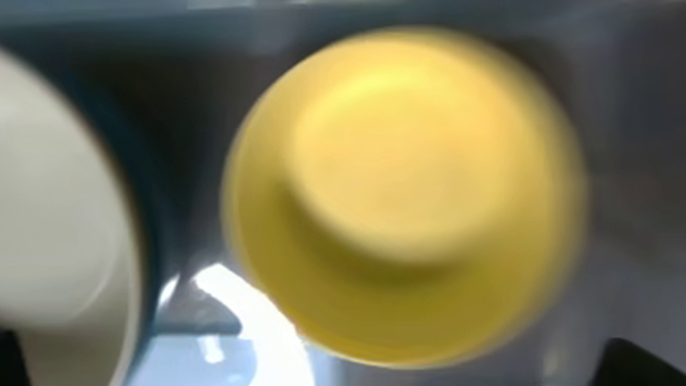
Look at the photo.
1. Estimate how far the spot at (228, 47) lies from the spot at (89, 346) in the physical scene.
150 mm
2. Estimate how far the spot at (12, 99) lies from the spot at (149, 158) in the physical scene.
64 mm
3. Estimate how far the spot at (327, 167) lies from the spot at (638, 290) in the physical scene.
157 mm
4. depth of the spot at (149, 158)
278 mm
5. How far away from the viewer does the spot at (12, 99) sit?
244 mm
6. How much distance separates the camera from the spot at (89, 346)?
262 mm
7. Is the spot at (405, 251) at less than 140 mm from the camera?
nope
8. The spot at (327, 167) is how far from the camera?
256 mm
